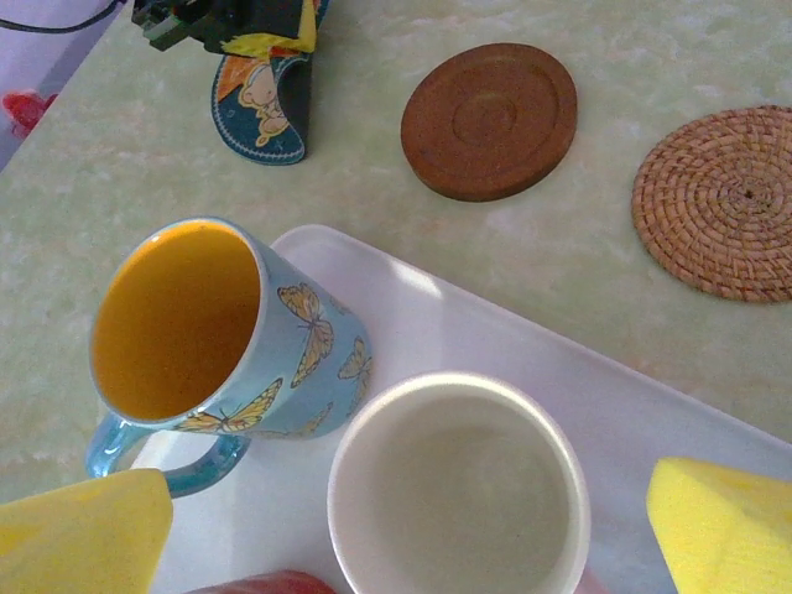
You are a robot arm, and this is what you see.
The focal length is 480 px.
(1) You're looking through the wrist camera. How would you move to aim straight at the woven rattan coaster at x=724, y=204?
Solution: 16.3 centimeters right, 1.4 centimeters up.
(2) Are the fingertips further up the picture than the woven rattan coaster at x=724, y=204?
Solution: No.
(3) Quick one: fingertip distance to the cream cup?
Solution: ~15.6 centimeters.
